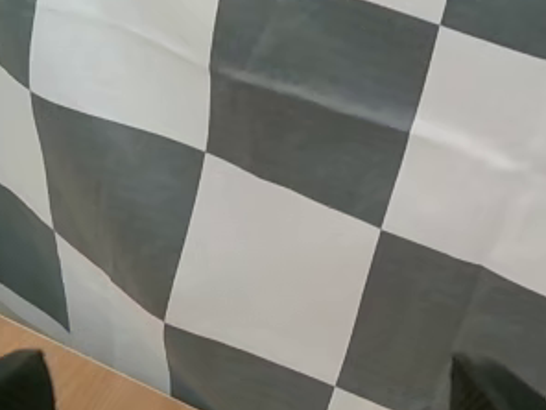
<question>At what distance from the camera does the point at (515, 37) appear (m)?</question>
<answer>Around 0.42 meters</answer>
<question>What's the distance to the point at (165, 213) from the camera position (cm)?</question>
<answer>Around 61 centimeters</answer>
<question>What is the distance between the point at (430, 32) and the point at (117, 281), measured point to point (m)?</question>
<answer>Around 0.38 meters</answer>
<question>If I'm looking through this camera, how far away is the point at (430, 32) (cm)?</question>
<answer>Around 44 centimeters</answer>
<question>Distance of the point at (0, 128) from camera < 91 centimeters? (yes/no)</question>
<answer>Yes</answer>
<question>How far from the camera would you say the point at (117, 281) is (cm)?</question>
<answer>Around 67 centimeters</answer>
